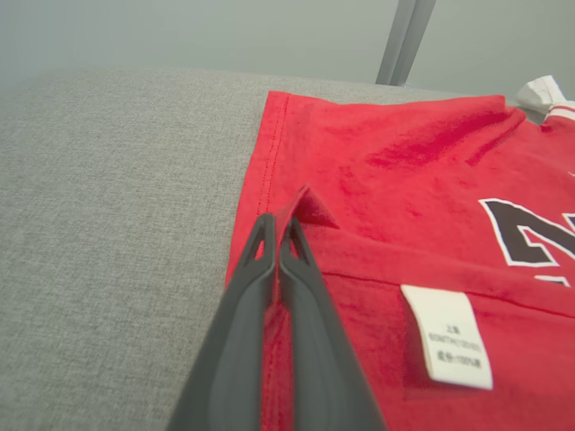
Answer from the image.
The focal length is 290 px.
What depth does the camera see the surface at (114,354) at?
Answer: Estimated at 11.3 centimeters.
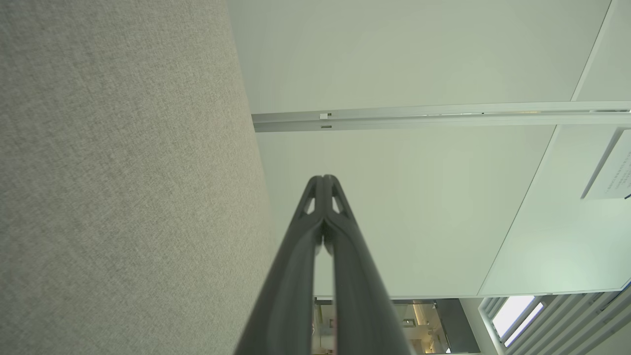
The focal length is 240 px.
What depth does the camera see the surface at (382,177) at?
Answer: Estimated at 89.0 centimeters.
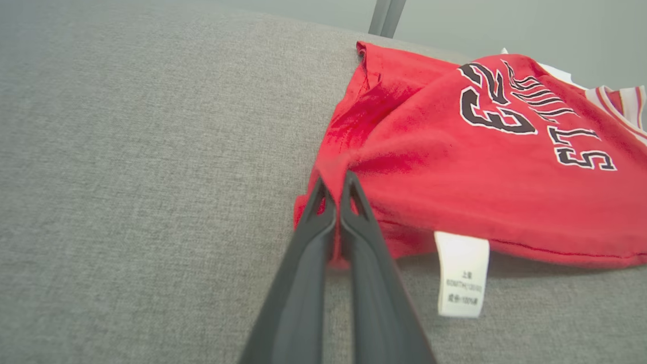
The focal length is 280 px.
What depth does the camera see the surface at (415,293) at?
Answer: Estimated at 13.9 centimeters.
